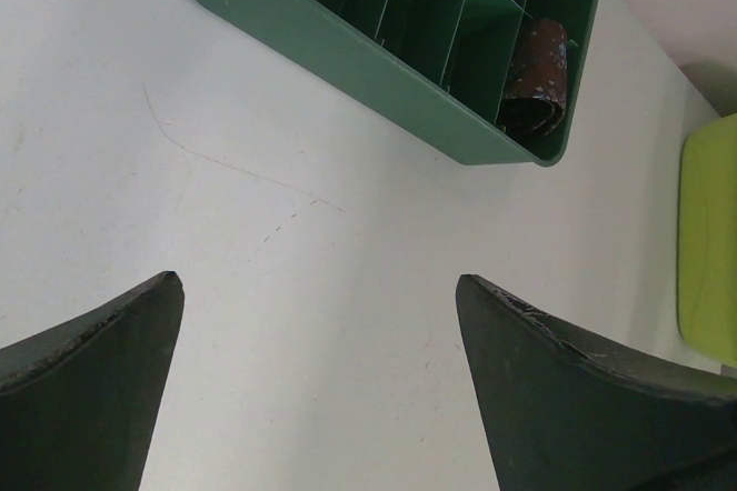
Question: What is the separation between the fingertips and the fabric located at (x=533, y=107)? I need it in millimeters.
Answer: 303 mm.

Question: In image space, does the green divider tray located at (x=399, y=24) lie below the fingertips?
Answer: No.

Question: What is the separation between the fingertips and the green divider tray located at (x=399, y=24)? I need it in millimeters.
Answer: 308 mm.

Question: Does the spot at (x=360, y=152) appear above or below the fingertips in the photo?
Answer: Above.

